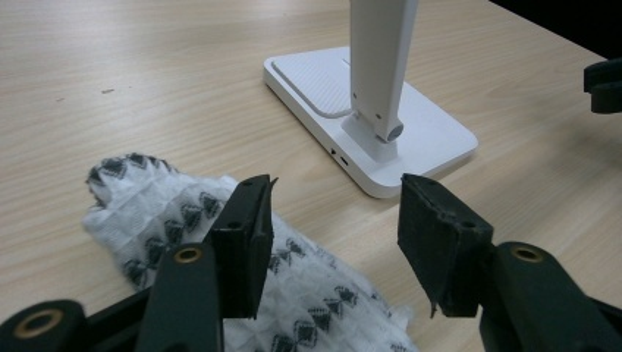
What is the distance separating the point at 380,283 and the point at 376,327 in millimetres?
54

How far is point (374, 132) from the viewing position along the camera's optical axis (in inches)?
8.42

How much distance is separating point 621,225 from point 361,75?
0.23m

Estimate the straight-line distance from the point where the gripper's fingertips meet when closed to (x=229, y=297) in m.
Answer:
0.05

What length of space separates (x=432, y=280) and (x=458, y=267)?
0.035ft

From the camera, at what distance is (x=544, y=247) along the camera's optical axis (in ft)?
0.71

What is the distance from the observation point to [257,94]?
11.09 inches

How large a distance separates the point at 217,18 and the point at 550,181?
374 mm

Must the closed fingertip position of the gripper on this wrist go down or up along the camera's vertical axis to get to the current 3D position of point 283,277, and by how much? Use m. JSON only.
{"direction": "down", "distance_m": 0.037}

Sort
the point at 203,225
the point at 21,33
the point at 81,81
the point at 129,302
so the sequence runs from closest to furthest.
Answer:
1. the point at 129,302
2. the point at 203,225
3. the point at 81,81
4. the point at 21,33

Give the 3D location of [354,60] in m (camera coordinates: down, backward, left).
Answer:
(-0.068, -0.188, -0.026)

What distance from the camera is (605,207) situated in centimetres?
25.2

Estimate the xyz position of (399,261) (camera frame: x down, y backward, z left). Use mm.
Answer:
(52, -194, -54)

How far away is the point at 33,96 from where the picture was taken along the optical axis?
239 mm

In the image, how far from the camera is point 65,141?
216 mm

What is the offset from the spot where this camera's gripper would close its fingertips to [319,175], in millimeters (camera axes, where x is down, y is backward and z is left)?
(-8, -116, 4)

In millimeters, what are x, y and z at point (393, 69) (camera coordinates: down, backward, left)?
(-54, -162, -42)

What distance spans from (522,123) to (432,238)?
0.986ft

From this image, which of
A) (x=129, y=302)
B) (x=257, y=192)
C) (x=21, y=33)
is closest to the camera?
(x=129, y=302)

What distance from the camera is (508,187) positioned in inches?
9.89

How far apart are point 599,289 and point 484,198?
0.279 ft

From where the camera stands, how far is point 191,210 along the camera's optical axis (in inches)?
5.26

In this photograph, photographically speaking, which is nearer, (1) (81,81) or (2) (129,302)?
(2) (129,302)

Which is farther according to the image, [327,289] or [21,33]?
[21,33]

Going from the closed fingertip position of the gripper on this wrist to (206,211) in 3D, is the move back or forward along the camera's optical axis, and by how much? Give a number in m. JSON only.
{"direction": "forward", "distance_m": 0.025}

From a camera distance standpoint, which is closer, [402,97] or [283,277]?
[283,277]

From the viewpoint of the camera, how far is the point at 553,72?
0.40 metres
